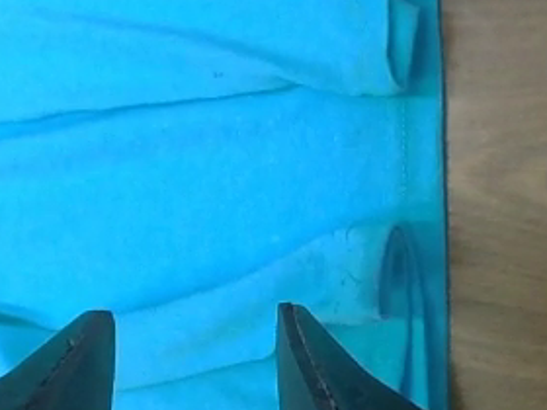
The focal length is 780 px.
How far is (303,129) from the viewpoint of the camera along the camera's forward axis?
24.9 centimetres

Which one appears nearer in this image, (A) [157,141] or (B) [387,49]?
(B) [387,49]

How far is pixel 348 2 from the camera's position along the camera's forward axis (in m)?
0.23

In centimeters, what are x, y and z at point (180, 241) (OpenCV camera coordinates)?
(-3.4, 1.3, 27.7)

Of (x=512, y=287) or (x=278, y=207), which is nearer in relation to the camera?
(x=512, y=287)

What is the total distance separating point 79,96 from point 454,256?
0.499ft

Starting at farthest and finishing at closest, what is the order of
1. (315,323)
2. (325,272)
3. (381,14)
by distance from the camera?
(325,272) → (381,14) → (315,323)

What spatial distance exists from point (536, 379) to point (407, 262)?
0.160 ft

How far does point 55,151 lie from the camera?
0.993ft

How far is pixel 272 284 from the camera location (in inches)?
9.84

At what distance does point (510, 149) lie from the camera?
22.1 centimetres

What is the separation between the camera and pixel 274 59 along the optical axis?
248 millimetres

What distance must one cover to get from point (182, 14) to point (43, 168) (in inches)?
3.49

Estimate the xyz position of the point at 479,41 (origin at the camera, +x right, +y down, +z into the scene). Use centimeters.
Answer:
(5.8, -4.6, 22.3)

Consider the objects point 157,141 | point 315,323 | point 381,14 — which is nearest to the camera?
point 315,323

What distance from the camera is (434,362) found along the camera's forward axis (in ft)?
0.77

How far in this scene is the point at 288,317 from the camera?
0.451 ft

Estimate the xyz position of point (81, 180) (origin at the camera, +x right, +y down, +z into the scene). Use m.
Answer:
(-0.075, -0.010, 0.298)

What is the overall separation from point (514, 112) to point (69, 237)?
0.17 m

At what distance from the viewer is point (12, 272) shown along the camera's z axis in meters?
0.32

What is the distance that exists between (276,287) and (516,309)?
0.239ft
